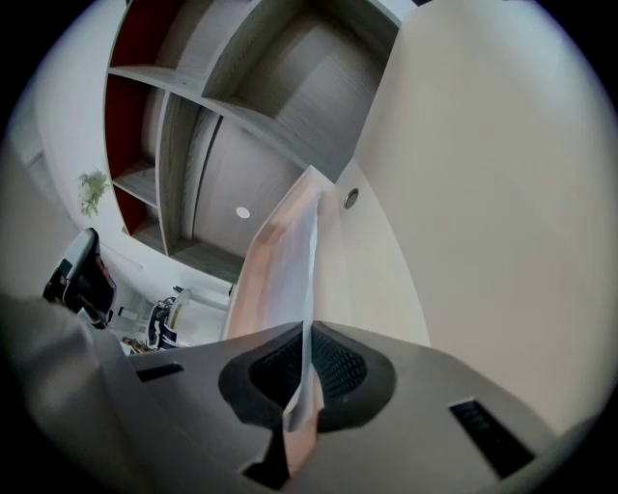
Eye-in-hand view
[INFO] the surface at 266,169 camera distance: 348 millimetres
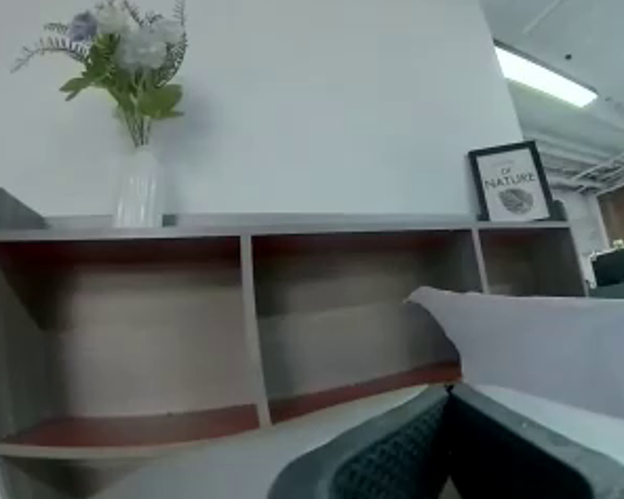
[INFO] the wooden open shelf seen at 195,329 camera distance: 463 millimetres
